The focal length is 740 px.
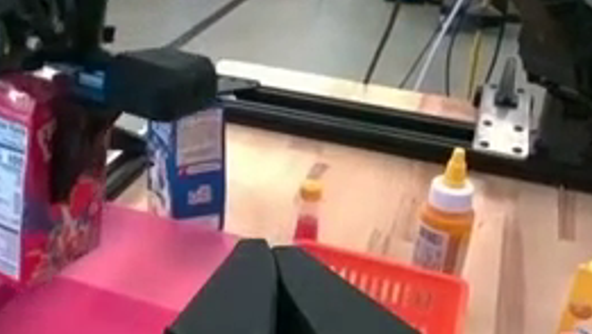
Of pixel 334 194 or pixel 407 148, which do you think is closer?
pixel 334 194

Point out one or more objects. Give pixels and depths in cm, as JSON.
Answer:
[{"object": "red cereal carton", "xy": [30, 185], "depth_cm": 39.9}]

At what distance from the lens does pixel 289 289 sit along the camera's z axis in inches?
3.53

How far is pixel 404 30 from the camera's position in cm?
386.9

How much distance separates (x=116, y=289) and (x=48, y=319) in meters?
0.054

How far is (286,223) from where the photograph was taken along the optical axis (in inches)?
24.39

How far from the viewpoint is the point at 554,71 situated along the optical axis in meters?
0.679

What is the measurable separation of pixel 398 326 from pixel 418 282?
409mm

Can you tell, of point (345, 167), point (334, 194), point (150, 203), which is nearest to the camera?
point (150, 203)

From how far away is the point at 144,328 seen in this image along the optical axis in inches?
19.03

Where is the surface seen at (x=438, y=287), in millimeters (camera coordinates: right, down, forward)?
(87, 75, 476)

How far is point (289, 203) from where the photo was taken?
2.133ft

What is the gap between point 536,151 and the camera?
28.67 inches

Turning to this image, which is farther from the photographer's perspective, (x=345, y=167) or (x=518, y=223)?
(x=345, y=167)

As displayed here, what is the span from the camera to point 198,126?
526mm

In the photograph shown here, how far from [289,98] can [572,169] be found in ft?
0.964

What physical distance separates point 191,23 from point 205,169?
11.014 feet

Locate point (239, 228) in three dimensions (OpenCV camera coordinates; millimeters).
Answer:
(-49, 50, 609)
